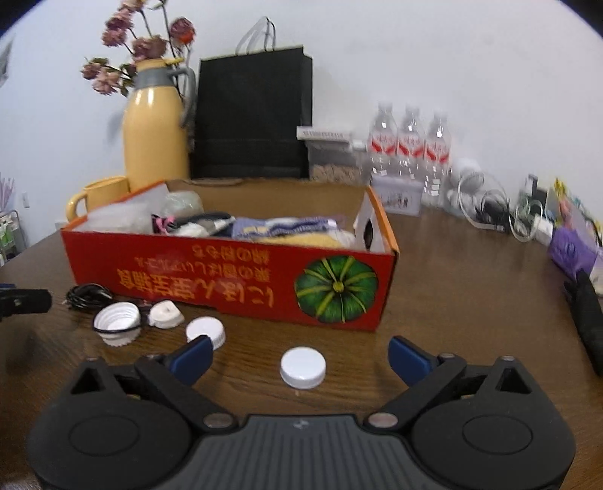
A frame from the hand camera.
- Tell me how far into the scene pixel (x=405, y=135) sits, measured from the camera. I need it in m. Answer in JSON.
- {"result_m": 0.524}
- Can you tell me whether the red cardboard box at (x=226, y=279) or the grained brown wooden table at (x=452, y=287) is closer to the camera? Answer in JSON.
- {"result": "red cardboard box"}
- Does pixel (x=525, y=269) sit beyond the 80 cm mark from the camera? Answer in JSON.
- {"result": false}
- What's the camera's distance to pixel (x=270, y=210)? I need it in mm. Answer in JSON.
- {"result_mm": 408}
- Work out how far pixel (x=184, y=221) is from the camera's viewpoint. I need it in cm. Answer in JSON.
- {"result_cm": 29.5}
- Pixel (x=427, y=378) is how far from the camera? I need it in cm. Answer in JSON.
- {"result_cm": 7.4}
